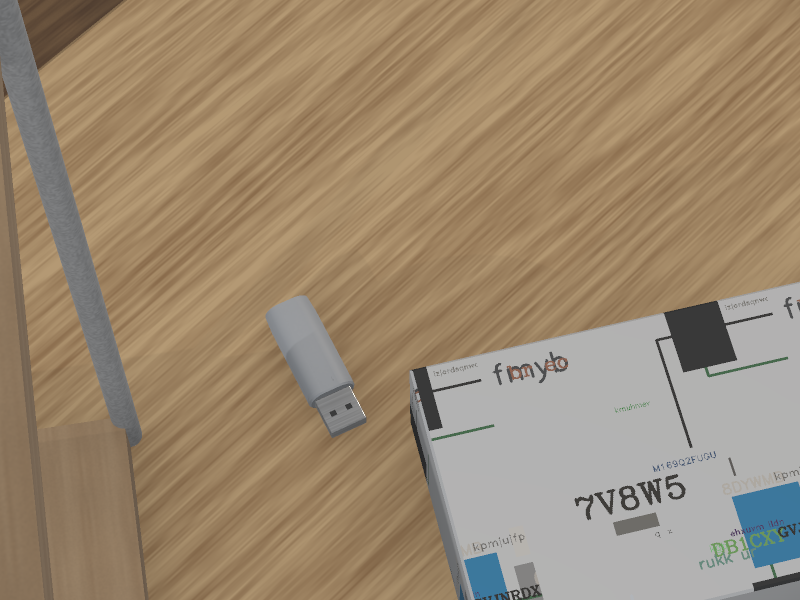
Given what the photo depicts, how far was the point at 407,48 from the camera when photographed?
0.78 meters

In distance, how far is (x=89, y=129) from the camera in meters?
0.76

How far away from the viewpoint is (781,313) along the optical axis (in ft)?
2.25

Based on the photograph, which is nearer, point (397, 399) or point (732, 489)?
point (732, 489)

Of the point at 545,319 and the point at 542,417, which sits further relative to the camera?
the point at 545,319

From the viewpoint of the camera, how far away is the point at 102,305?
628 mm

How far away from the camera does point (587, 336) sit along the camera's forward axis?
2.240 feet

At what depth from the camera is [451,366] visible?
0.68 m

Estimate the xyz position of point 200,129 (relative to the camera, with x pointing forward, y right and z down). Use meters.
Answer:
(0.762, -0.066, -0.057)

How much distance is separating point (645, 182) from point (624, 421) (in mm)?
111

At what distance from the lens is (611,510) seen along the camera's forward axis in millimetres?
659

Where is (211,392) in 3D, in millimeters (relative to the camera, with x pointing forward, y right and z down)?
(720, -59, 29)

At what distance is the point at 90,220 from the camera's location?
74.8cm

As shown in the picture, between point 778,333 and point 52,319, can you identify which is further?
point 52,319

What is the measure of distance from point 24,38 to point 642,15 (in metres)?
0.32

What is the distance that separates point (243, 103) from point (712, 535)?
22.4 cm

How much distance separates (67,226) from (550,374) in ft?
0.54
